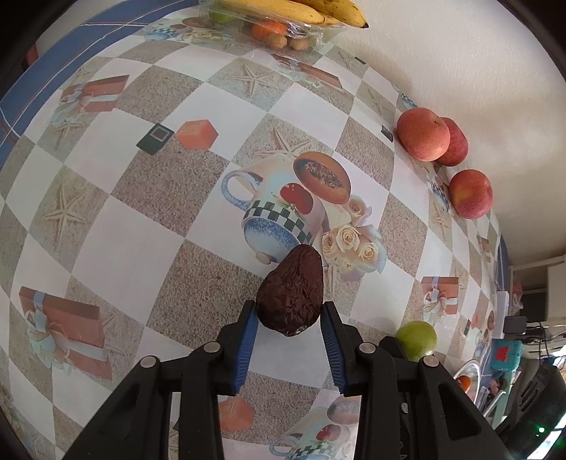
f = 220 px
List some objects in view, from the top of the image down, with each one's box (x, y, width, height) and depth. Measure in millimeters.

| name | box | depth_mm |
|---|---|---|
| red apple | [397, 107, 53, 54] | 183 |
| red apple | [437, 117, 31, 49] | 215 |
| red tomato | [279, 183, 35, 32] | 151 |

